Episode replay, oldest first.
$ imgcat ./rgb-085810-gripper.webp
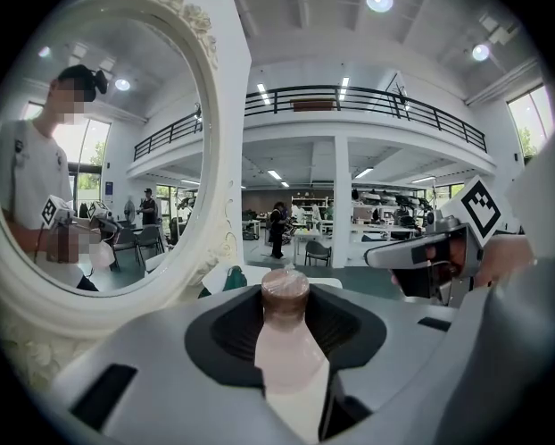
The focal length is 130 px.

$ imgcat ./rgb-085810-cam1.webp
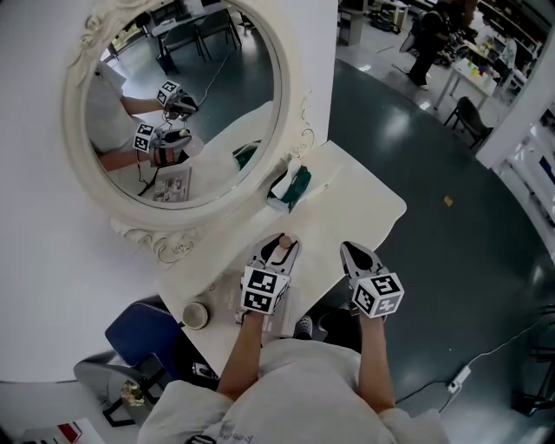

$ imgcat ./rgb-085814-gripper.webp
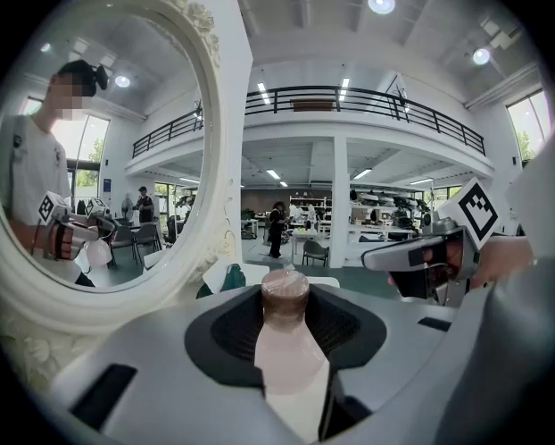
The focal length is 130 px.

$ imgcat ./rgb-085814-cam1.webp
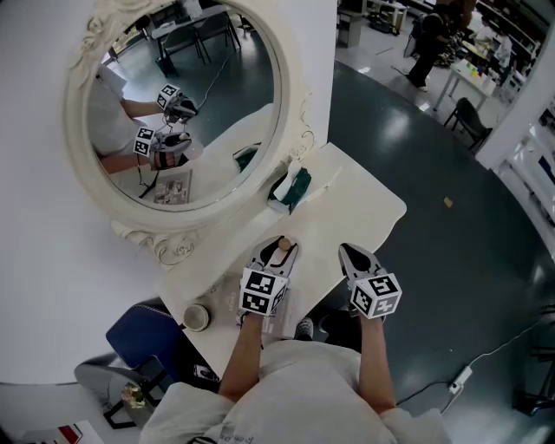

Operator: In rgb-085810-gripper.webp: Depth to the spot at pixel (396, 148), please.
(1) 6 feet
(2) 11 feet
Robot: 1
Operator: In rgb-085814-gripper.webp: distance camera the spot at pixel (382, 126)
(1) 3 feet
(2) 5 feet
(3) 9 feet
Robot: 2
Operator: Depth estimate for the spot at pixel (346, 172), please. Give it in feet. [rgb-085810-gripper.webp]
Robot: 6 feet.
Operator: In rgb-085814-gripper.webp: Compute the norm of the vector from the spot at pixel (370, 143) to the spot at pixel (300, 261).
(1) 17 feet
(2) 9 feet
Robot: 2
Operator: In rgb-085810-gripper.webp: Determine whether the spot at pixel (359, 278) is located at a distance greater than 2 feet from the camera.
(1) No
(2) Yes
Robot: 2
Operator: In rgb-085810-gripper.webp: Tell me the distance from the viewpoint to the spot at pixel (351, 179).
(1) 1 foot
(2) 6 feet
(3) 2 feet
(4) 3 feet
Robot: 2
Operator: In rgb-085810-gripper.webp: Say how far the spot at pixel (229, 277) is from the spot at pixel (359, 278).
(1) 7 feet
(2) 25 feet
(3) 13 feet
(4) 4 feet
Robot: 1
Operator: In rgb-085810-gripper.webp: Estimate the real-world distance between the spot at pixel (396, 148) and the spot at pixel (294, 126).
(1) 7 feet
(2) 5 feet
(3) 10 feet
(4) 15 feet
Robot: 1
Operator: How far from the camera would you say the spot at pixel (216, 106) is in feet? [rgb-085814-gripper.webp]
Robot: 1 foot.
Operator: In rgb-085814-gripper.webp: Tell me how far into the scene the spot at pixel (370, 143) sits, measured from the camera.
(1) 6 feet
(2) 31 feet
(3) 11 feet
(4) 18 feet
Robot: 1
